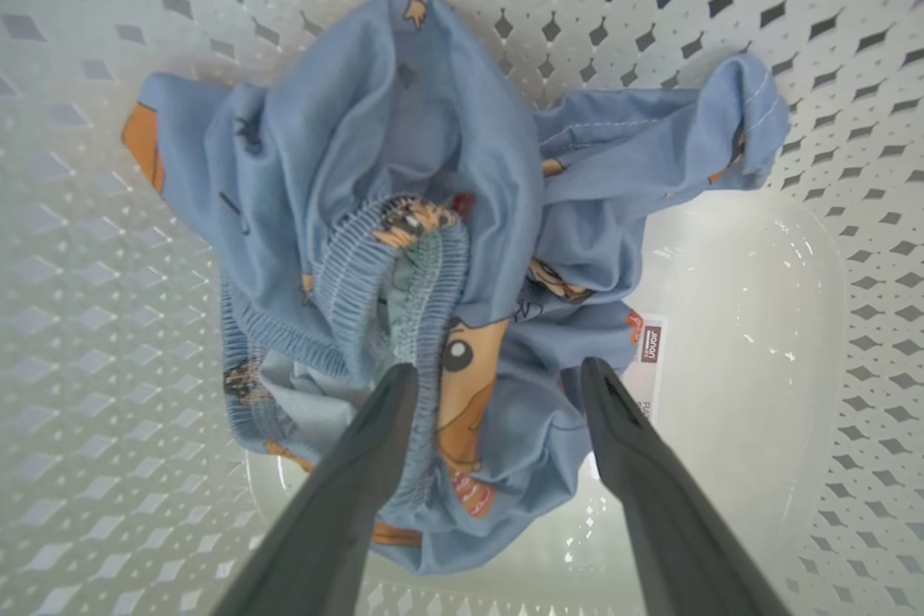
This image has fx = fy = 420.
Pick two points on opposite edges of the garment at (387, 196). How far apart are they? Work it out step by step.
True span ≈ 12.8 cm
Edge pixels: (201, 83), (631, 344)
Apparent span = √((631 - 201)² + (344 - 83)²) = 503 px
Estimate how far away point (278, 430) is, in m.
0.139
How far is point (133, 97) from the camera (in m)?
0.091
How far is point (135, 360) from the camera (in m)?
0.115
